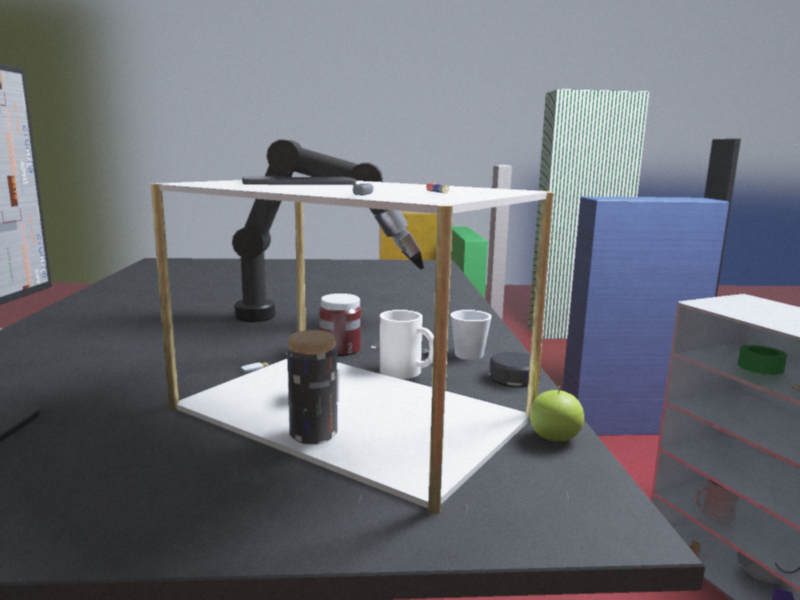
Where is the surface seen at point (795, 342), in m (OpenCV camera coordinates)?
(1.146, 0.123, 1.724)

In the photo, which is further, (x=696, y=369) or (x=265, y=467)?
(x=696, y=369)

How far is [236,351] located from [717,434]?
1.621 metres

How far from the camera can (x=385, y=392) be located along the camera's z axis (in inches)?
36.23

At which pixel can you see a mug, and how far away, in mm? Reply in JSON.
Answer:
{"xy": [402, 344], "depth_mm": 984}

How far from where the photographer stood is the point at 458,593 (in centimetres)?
54.9

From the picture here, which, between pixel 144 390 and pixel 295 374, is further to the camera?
pixel 144 390

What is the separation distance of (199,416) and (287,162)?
0.594 m

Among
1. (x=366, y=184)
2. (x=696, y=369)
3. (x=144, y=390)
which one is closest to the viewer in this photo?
(x=366, y=184)

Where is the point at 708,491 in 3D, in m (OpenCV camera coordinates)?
(0.912, 0.566, 1.759)

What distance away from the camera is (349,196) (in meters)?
0.639

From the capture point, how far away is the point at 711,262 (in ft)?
8.068

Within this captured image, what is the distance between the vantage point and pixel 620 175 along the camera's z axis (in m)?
3.737

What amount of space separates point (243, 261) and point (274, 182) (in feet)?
1.715

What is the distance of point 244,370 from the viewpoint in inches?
39.76

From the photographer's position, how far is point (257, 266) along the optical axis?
1295 mm

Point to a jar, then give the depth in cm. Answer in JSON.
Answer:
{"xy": [342, 321], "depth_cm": 107.9}

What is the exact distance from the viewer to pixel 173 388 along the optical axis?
0.856 meters

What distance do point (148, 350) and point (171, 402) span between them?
29.5 cm
